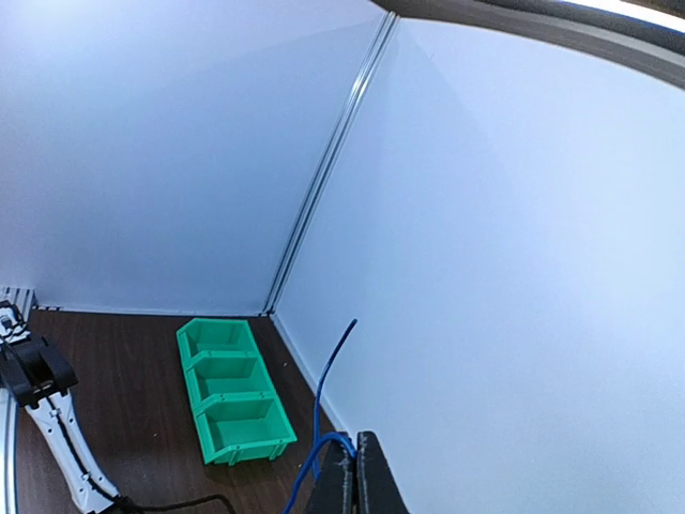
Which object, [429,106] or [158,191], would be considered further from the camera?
[158,191]

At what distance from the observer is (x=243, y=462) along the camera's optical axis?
628 millimetres

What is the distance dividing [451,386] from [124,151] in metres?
0.83

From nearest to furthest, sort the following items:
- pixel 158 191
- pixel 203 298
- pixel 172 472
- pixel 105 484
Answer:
pixel 105 484
pixel 172 472
pixel 158 191
pixel 203 298

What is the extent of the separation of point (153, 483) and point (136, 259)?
551 millimetres

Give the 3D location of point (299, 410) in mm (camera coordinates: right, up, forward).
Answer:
(-117, -375, 816)

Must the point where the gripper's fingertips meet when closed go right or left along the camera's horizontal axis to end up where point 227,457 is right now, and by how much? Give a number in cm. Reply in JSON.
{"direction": "left", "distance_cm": 23.0}

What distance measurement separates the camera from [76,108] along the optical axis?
0.56 metres

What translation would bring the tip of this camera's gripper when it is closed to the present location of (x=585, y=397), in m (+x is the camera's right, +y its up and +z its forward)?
(0.350, -0.156, 0.335)

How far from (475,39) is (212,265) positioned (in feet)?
2.82

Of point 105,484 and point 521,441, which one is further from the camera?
point 521,441

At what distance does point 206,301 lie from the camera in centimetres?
101.5

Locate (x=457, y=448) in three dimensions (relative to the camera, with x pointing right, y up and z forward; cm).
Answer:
(20.3, -35.8, 58.8)

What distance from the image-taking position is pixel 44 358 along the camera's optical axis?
34.4 cm

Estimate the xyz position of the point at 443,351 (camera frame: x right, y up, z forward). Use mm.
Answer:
(178, -180, 644)

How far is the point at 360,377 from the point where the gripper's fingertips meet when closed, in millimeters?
754

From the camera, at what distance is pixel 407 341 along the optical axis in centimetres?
71.4

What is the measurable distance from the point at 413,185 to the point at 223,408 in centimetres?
60.4

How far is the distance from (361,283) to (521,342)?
1.329ft

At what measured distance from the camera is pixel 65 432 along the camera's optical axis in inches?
12.67

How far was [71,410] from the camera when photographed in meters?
0.34

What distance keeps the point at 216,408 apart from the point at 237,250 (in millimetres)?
458

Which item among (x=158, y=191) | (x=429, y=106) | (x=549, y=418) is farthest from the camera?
(x=158, y=191)

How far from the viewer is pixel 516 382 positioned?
52.2 cm

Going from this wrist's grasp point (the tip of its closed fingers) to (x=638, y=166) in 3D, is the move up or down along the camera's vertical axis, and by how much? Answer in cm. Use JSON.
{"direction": "up", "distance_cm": 18.0}

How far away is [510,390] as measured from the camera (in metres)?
0.53

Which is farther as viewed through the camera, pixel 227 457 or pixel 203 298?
pixel 203 298
